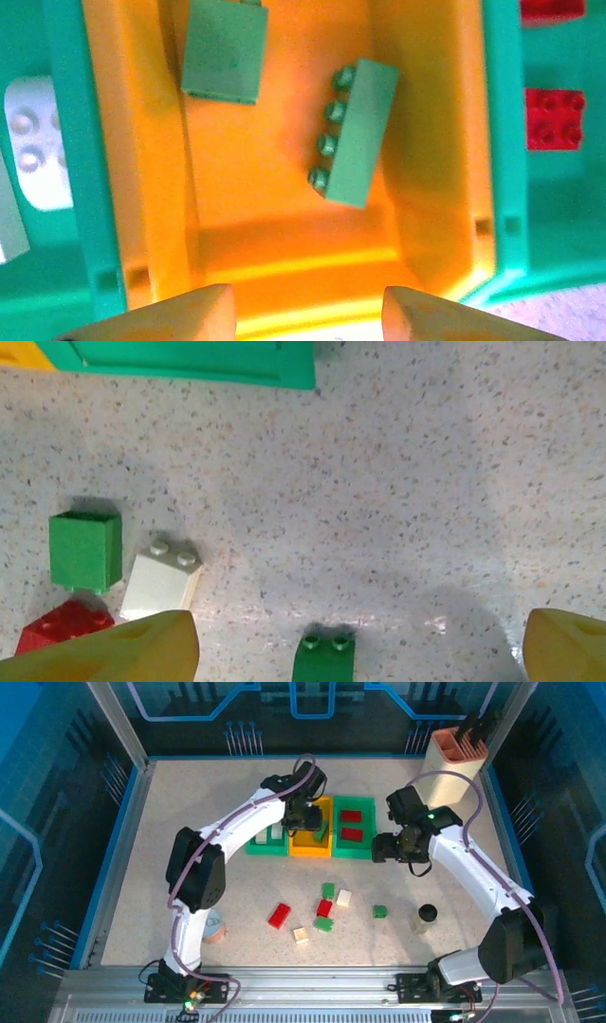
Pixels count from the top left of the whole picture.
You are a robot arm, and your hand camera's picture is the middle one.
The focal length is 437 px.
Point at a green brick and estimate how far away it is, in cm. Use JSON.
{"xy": [324, 678], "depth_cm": 22.2}
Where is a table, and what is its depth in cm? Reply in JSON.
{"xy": [495, 422], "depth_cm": 22.2}
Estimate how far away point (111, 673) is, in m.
0.064
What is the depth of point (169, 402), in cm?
23.1
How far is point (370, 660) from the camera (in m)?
0.245
